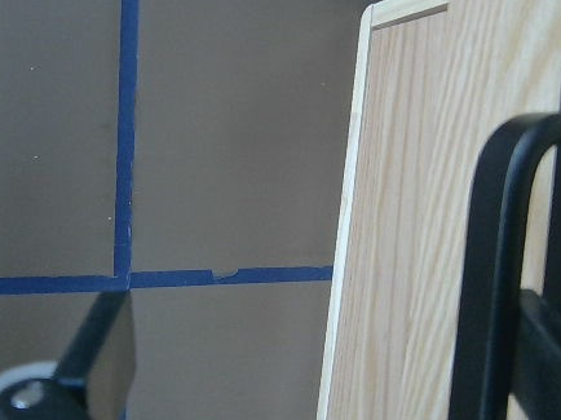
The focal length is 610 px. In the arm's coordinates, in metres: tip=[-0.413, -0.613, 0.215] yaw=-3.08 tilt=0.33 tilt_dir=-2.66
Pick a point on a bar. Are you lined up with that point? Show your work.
Bar: pixel (487, 295)
Spot straight below the gripper: (189, 203)
Offset right in the image: about 0.030 m
Offset up in the image: about 0.009 m (measured parallel to the ground, though from here the point appears below the landing spot)
Image right, in the arm's axes = (cos(yaw), sin(yaw)) = (cos(-3.08), sin(-3.08)) = (-0.998, -0.062)
Image up, in the arm's axes = (-sin(yaw), cos(yaw)) = (0.062, -0.998)
Move = offset right * image right + offset up * image up = 0.030 * (-0.998, -0.062) + 0.009 * (0.062, -0.998) = (-0.029, -0.011) m
Target = tip + move = (-0.413, -0.613) + (-0.029, -0.011) = (-0.442, -0.624) m
Distance to move = sqrt((-0.029)^2 + (-0.011)^2) = 0.031 m
Lined up (within 0.02 m)? 0.031 >= 0.02, so no
